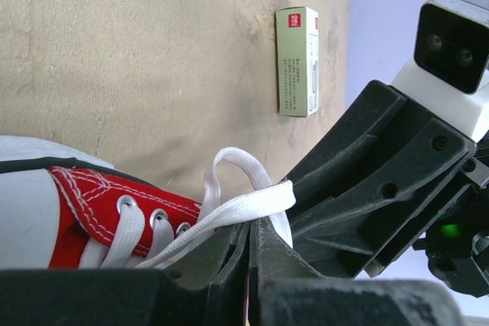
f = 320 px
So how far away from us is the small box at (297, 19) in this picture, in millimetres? 324 millimetres
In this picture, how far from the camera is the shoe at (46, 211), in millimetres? 91 millimetres
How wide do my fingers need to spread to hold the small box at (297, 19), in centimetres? 4.5 centimetres
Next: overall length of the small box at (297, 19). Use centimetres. 10.9 centimetres
